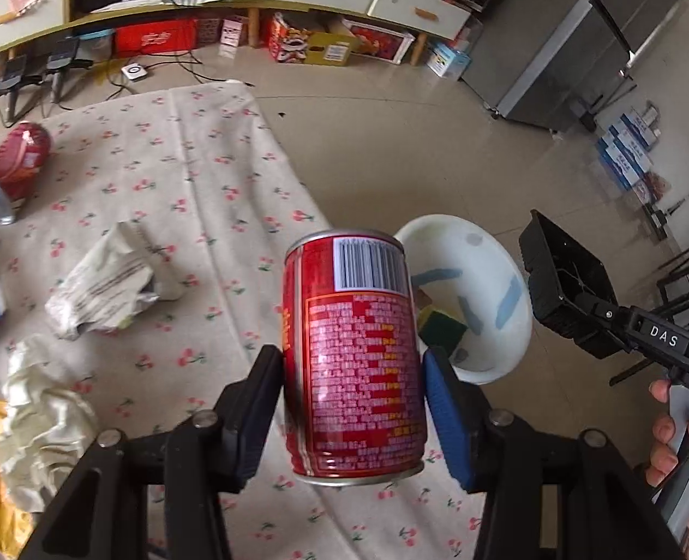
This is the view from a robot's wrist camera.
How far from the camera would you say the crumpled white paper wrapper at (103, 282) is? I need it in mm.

179 millimetres.

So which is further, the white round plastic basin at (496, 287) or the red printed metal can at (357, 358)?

The white round plastic basin.

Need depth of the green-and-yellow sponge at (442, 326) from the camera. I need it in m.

0.436 metres.

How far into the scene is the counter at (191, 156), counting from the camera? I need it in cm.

26.9 centimetres.

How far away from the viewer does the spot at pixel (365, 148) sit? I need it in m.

0.873 metres.

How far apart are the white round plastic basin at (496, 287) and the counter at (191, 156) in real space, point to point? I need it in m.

0.375 metres.

